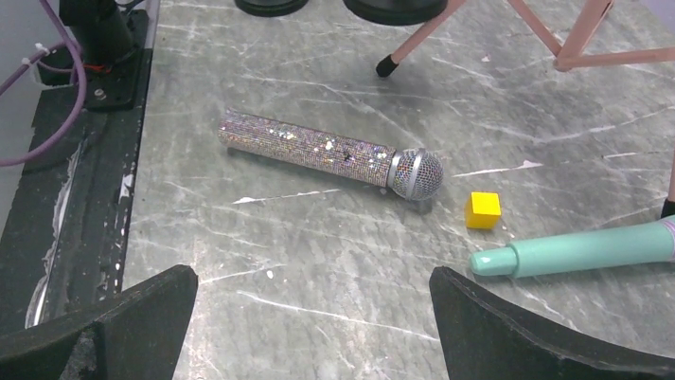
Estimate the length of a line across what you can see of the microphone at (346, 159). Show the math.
Actual span ≈ 23.3 cm
Endpoints: (218, 133), (442, 180)
Span in the image = √((442 − 218)² + (180 − 133)²) = 229 px
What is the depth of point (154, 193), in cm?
42.4
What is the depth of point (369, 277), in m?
0.371
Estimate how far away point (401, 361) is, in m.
0.331
